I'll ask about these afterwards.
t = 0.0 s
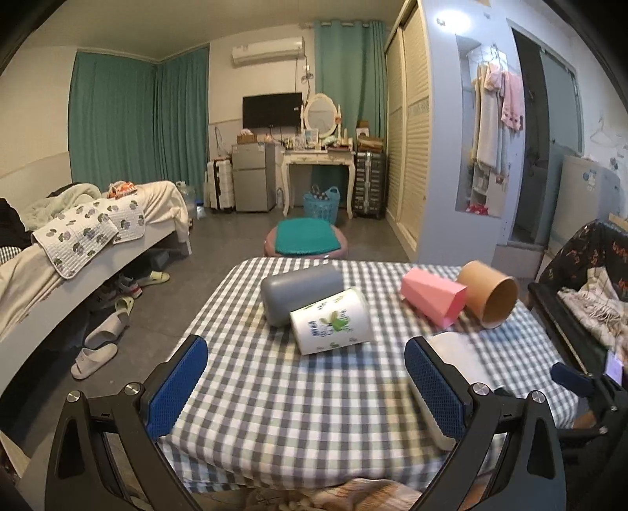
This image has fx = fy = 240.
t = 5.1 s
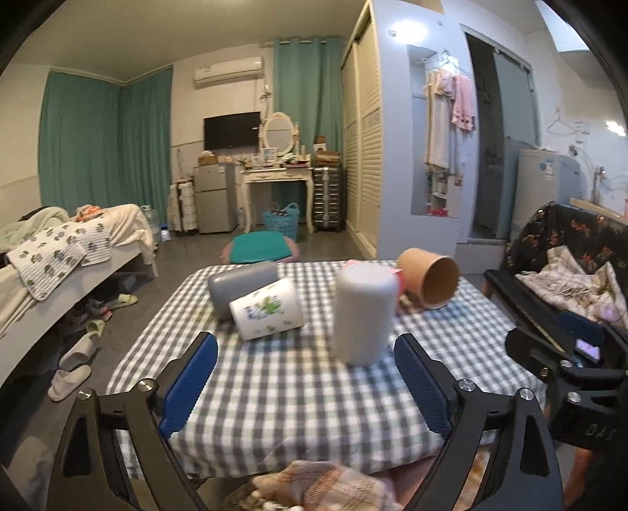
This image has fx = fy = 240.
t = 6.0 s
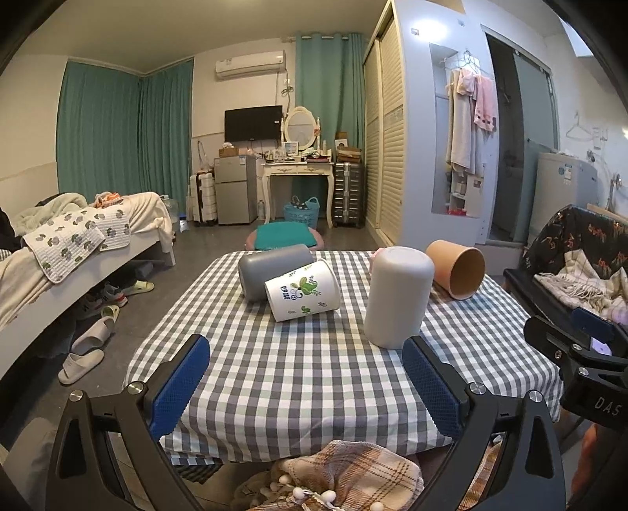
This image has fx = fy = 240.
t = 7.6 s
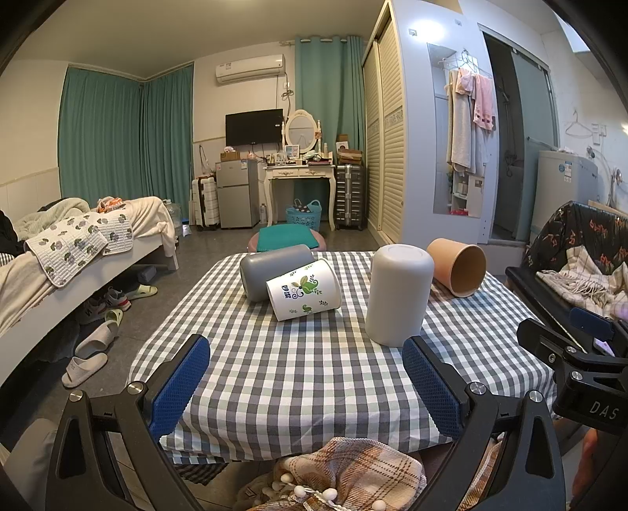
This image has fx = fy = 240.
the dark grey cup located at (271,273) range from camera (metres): 0.32
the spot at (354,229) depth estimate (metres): 2.62
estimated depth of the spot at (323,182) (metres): 2.56
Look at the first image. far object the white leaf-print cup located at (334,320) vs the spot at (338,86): spot at (338,86)
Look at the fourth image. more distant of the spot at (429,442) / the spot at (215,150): spot at (215,150)
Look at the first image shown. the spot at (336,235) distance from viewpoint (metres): 0.77
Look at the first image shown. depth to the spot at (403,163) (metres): 1.78
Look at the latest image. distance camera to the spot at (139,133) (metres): 2.53
